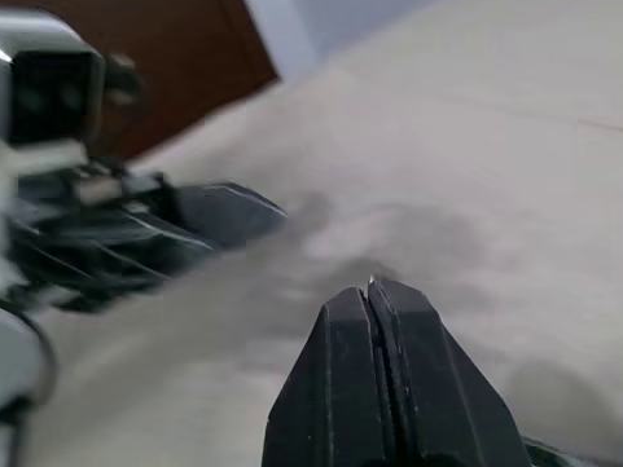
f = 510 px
- the spot at pixel (123, 296) depth estimate: 0.186 m
- deeper of the spot at pixel (513, 269) and the spot at pixel (303, 258): the spot at pixel (303, 258)
- the spot at pixel (473, 268) depth: 0.239 m
- the spot at pixel (404, 212) depth value: 0.300 m
